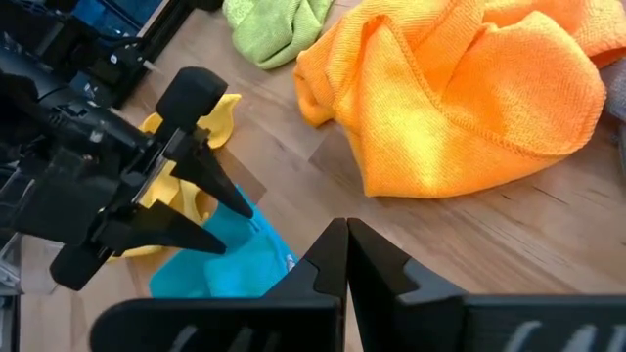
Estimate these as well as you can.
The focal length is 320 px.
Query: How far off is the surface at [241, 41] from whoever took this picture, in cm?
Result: Roughly 39.6 cm.
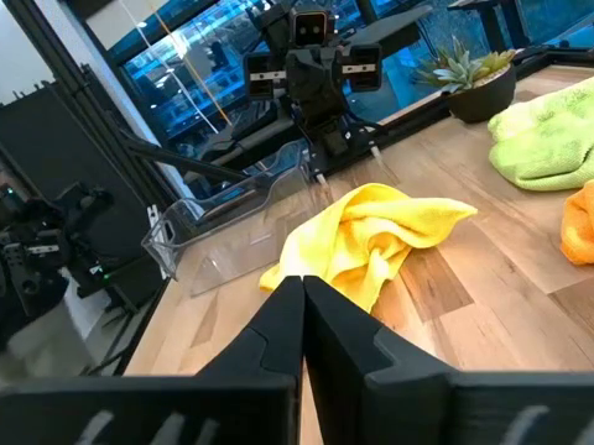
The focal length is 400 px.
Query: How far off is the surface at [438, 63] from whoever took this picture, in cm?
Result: Roughly 61.1 cm.
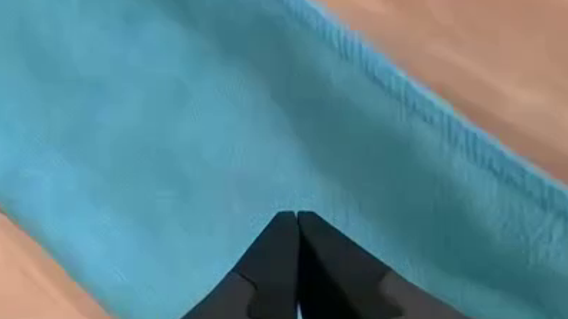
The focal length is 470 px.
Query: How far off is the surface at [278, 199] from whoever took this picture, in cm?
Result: Roughly 15.6 cm.
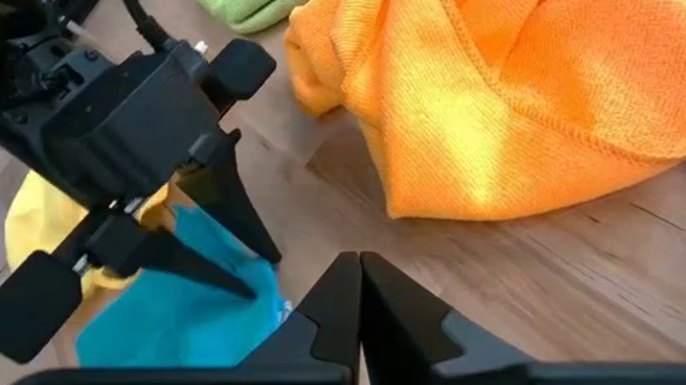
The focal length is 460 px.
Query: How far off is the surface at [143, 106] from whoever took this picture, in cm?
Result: Roughly 18.1 cm.
